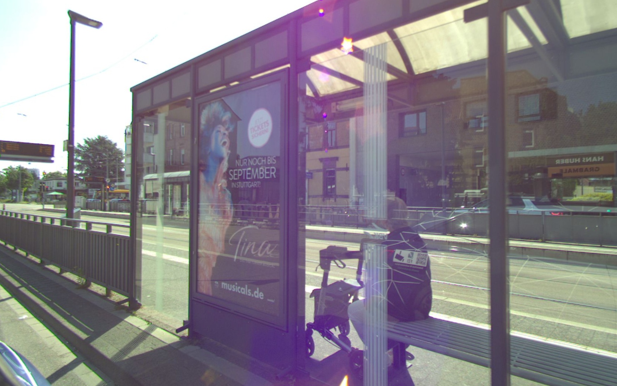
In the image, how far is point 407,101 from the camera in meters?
3.98

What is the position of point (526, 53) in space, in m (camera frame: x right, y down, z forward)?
(1.00, -0.62, 1.67)

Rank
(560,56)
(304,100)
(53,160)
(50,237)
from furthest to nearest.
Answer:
(53,160) > (50,237) > (560,56) > (304,100)

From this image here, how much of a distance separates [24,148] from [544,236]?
1776 cm

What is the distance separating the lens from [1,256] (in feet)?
29.4

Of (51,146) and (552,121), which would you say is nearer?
(51,146)

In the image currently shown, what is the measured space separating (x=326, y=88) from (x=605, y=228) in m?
11.4

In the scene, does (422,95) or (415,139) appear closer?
(415,139)

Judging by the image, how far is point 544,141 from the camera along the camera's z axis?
63.5ft

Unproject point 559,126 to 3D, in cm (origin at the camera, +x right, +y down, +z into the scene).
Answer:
(1303, -336, 1887)

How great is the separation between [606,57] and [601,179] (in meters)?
34.5

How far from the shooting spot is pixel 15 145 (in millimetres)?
13172

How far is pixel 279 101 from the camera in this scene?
274 centimetres

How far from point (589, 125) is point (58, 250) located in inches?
862

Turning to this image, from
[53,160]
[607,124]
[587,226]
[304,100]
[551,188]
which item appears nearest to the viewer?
[304,100]

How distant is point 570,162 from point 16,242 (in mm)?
28054

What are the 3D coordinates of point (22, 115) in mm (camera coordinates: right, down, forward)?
(-14756, -3913, 19904)

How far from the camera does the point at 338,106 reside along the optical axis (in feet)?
7.69

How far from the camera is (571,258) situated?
29.1ft

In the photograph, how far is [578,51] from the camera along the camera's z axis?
2960 millimetres

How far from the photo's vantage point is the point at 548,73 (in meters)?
3.07

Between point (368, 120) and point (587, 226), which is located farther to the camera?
point (587, 226)

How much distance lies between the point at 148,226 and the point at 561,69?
23.0 m
